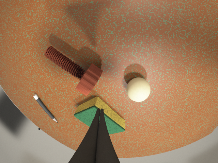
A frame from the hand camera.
In the wrist camera view, aligning the jaws with the bolt seen at (76, 70) takes a move of 3.9 centimeters left and 2.5 centimeters up.
According to the wrist camera, the marker seen at (44, 107) sits relative to the claw's center line at 12.6 centimeters down.
The approach-axis offset between the TCP and the sponge seen at (110, 115) is 5.9 centimeters.
The horizontal offset in the image from the tool tip to the marker seen at (44, 107) is 20.8 centimeters left.
The left/right gap between the gripper fingers and the ball seen at (138, 89) measures 5.1 centimeters right.
Before approaching the sponge seen at (110, 115), the arm must first move 1.2 centimeters right and 8.5 centimeters down.
